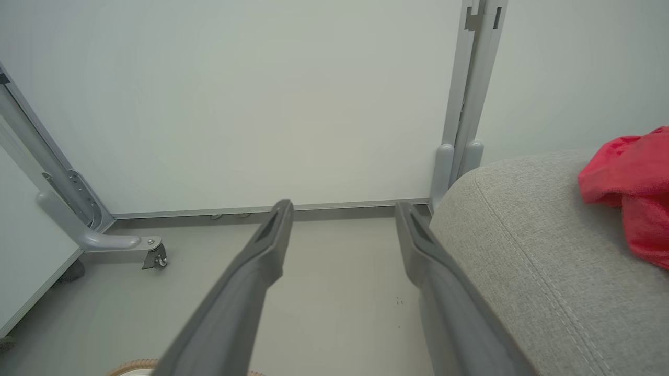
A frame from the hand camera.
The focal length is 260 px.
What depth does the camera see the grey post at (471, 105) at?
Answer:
From where the picture was taken, the grey post at (471, 105) is about 54.4 cm away.
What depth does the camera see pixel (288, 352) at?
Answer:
From where the picture was taken, pixel (288, 352) is about 47.7 cm away.
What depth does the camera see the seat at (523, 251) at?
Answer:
From where the picture was taken, the seat at (523, 251) is about 23.0 cm away.
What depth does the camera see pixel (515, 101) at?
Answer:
From where the picture was taken, pixel (515, 101) is about 53.2 cm away.
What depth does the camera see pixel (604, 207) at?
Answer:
From where the picture was taken, pixel (604, 207) is about 22.0 cm away.
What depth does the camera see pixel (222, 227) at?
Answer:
From where the picture was taken, pixel (222, 227) is about 77.8 cm away.
